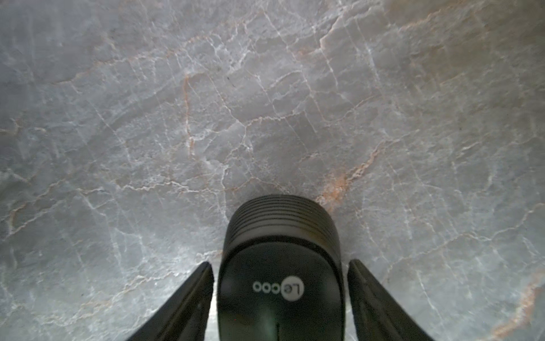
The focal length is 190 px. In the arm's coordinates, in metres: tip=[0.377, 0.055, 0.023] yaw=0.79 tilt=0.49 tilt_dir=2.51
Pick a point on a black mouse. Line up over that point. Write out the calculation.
Black mouse: at (280, 280)
Going straight down, the gripper lands at: (277, 274)
Error right in the picture ≈ 0.003 m
Error up in the picture ≈ 0.007 m, ignoring height (the point only appears below the landing spot because of the viewpoint)
Picture right, in the arm's axes = (cos(yaw), sin(yaw)) = (cos(0.79), sin(0.79)) = (0.704, 0.710)
Picture up, in the arm's axes = (-sin(yaw), cos(yaw)) = (-0.710, 0.704)
Move = error right · picture right + error up · picture up = 0.003 · (0.704, 0.710) + 0.007 · (-0.710, 0.704) = (-0.003, 0.007) m
Target = tip + move = (0.377, 0.055) + (-0.003, 0.007) = (0.374, 0.062) m
Length of the move = √((-0.003)² + 0.007²) = 0.008 m
Lined up before the move (within 0.02 m)? 0.008 < 0.02, so yes
